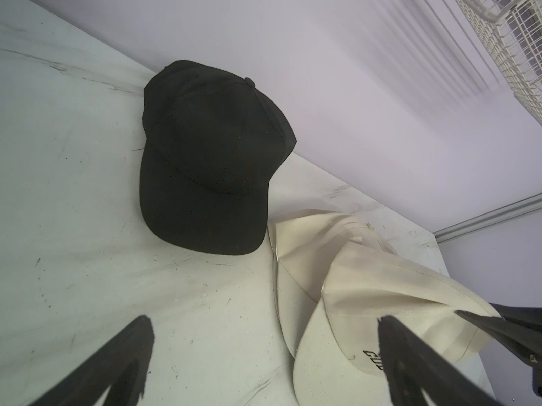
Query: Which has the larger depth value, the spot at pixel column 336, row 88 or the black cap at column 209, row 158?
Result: the spot at pixel column 336, row 88
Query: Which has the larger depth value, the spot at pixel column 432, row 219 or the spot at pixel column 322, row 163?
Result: the spot at pixel column 432, row 219
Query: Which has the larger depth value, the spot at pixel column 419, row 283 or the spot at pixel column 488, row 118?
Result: the spot at pixel column 488, row 118
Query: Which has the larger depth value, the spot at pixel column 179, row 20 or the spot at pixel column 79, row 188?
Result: the spot at pixel column 179, row 20
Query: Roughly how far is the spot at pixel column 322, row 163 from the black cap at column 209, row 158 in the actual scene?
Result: 36.9 cm
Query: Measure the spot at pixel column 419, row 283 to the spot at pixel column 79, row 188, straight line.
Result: 37.0 cm
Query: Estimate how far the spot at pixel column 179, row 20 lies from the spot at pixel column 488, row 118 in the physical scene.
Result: 59.9 cm
